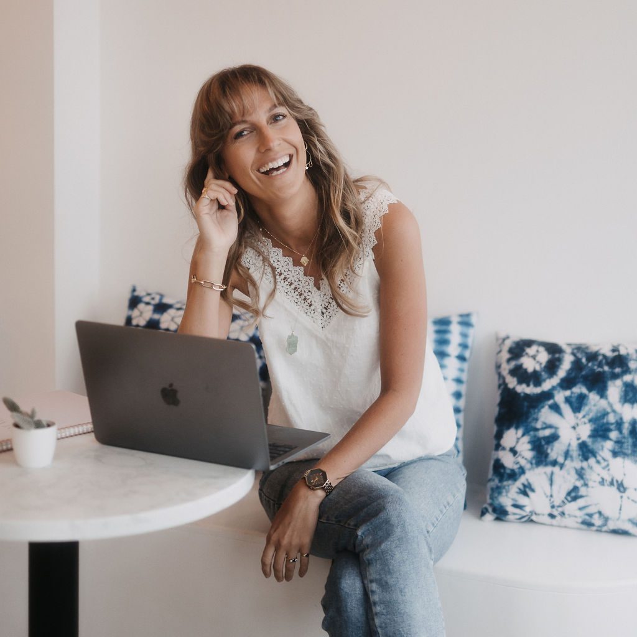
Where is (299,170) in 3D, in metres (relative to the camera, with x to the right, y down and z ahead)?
(-0.04, -0.31, 1.51)

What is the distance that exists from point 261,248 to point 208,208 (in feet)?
0.55

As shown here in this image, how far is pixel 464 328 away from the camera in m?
2.00

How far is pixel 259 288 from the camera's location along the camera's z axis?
1.62m

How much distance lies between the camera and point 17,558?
178 cm

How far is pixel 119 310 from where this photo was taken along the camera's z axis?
99.5 inches

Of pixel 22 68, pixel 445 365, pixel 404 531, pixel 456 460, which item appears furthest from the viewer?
pixel 22 68

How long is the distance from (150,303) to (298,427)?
0.93 meters

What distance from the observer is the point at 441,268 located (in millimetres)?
2068

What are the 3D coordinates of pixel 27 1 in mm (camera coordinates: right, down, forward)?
(-942, -1025, 2314)

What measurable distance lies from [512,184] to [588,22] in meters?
0.45

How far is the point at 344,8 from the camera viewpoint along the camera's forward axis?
2125mm

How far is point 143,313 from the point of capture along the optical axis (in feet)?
7.55

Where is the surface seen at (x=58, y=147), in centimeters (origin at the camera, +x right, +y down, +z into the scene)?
(-85, -56, 233)

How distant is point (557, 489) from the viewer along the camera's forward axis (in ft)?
5.57

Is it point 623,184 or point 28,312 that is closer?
point 623,184

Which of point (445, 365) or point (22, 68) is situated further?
point (22, 68)

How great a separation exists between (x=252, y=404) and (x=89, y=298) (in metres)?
1.70

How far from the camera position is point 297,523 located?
4.25 ft

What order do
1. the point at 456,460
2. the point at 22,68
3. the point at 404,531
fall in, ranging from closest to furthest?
1. the point at 404,531
2. the point at 456,460
3. the point at 22,68

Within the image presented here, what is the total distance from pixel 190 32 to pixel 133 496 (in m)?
1.82

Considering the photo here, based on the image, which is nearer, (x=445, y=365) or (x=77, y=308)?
(x=445, y=365)

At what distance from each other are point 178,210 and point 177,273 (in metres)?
0.21
